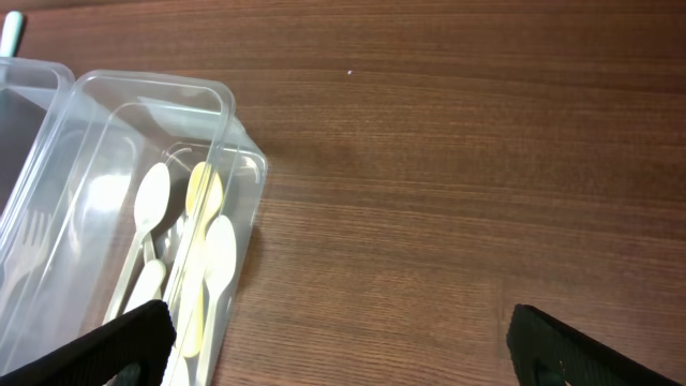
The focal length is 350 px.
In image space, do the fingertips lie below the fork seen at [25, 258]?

yes

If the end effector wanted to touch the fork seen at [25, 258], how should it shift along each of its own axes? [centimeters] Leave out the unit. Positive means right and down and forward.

(-23.0, 7.7, 13.4)

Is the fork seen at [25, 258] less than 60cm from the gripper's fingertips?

yes

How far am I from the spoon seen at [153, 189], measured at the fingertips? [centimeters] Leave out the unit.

26.9

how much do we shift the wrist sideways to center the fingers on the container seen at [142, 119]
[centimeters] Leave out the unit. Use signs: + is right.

-17.1

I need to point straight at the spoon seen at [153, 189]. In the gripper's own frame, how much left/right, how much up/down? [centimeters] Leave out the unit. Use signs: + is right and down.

(-16.5, 5.4)

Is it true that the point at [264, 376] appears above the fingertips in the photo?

no

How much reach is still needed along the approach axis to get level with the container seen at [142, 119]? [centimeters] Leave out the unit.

22.3

